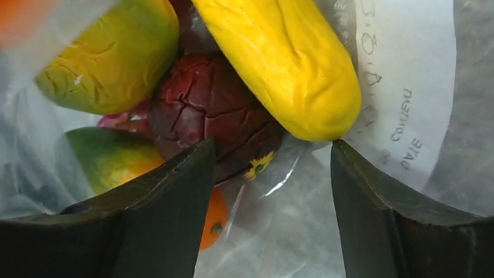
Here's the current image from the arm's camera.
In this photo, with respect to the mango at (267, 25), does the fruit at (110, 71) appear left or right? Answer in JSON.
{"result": "left"}

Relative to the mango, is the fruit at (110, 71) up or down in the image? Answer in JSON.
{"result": "down"}

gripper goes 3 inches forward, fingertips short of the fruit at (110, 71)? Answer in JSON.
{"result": false}

